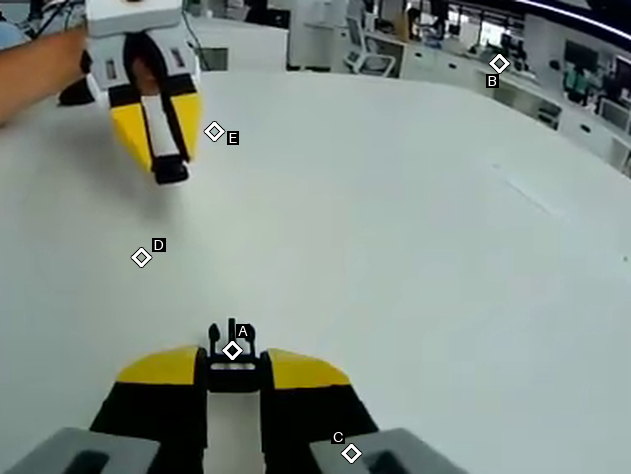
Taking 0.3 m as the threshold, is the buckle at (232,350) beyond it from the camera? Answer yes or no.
No
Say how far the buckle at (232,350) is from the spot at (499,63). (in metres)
5.124
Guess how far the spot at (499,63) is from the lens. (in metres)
3.893
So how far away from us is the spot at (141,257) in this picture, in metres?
0.181
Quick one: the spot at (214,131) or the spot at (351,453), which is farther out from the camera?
spot at (214,131)
